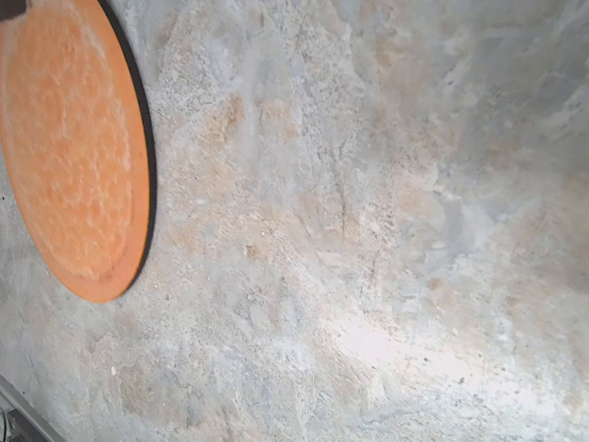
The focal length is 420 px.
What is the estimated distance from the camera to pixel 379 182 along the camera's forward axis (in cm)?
16.2

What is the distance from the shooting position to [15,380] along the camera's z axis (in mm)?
534

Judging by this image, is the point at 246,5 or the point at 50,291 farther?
the point at 50,291

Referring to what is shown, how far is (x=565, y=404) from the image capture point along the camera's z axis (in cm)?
13.0

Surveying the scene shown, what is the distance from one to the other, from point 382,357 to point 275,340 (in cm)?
6.3

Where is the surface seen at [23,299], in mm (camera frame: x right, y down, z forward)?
(-288, 79, 456)

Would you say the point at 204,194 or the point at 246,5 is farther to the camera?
the point at 204,194

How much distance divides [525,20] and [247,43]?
0.378 ft

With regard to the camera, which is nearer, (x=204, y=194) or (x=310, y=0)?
(x=310, y=0)

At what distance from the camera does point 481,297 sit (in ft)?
0.470

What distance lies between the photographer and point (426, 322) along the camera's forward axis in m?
0.158

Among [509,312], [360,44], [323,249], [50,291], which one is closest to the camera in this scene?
[509,312]

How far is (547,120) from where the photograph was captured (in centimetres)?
12.2

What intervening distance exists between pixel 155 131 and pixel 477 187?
18.5 centimetres

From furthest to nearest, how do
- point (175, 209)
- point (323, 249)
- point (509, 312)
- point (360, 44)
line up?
point (175, 209), point (323, 249), point (360, 44), point (509, 312)

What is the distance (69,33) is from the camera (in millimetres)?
283

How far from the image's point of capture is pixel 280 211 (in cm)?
19.8

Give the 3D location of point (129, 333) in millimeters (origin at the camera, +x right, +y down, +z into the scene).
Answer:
(-124, 80, 318)

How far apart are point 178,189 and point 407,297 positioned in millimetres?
146

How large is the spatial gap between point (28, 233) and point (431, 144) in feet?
1.274

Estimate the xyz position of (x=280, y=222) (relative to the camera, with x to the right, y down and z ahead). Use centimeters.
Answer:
(-0.6, 0.1, 19.9)

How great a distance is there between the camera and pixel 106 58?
26.1 centimetres

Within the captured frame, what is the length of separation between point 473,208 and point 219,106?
131 mm
